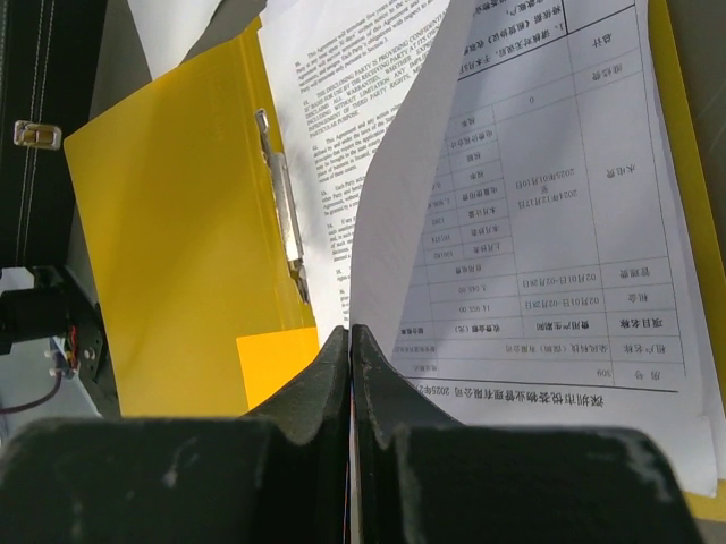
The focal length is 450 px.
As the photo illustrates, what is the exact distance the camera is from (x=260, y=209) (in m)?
0.325

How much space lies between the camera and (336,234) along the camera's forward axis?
28.4 centimetres

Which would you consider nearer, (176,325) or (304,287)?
(304,287)

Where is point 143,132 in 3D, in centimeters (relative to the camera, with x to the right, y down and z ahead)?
(-19.2, -12.6, 38.5)

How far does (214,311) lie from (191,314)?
32 mm

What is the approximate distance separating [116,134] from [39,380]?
17.77 inches

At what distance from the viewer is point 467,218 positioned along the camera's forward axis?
230 mm

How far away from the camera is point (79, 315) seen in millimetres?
523

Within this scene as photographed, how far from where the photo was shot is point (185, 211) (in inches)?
14.61

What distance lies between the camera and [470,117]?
0.224 m

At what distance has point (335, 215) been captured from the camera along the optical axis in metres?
0.283

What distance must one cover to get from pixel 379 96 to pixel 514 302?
0.138m

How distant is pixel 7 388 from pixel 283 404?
34.88 inches

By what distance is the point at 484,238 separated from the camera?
0.225 metres

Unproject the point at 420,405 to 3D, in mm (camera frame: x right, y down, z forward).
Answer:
(11, 25, 84)

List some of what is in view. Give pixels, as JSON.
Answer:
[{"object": "top sheet", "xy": [394, 219]}]

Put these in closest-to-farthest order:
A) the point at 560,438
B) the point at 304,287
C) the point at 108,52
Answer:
the point at 560,438
the point at 304,287
the point at 108,52

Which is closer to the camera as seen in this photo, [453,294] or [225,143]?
[453,294]
